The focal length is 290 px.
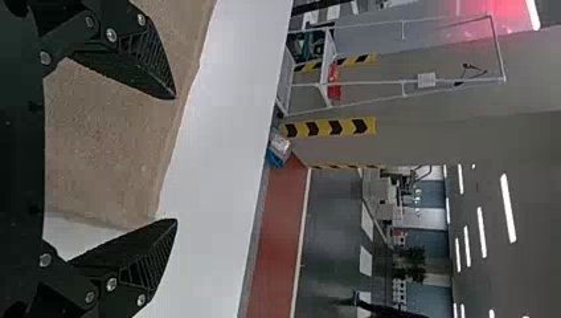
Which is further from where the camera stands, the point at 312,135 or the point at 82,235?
the point at 312,135

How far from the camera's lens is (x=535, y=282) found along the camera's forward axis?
4289 mm

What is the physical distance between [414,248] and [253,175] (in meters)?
14.915

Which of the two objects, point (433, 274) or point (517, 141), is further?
point (433, 274)

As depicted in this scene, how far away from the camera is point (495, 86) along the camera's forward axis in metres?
1.895

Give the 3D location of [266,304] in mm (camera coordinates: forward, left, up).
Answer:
(2335, 149, -1194)

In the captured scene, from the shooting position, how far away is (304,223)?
3.111 metres

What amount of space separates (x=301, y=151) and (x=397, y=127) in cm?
93.9

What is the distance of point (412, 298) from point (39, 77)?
15212 millimetres

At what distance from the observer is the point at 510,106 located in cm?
181.4

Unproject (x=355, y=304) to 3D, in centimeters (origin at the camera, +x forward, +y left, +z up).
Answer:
(547.1, -134.9, -280.0)

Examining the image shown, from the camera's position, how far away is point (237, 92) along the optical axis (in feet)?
1.466

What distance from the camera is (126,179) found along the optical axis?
0.261 m

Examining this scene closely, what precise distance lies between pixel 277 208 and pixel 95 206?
7.640ft

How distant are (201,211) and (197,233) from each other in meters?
0.028

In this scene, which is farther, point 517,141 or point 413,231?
point 413,231

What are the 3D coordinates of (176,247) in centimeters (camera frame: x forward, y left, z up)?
(31.9, 12.1, -10.0)

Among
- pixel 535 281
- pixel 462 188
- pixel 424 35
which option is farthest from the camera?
pixel 462 188

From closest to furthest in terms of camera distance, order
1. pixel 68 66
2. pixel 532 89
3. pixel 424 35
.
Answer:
pixel 68 66
pixel 532 89
pixel 424 35

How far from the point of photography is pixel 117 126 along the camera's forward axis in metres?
0.255

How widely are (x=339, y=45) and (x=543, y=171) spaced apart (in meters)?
3.581

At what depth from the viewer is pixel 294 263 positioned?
2.841m

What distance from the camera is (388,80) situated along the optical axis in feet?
7.389
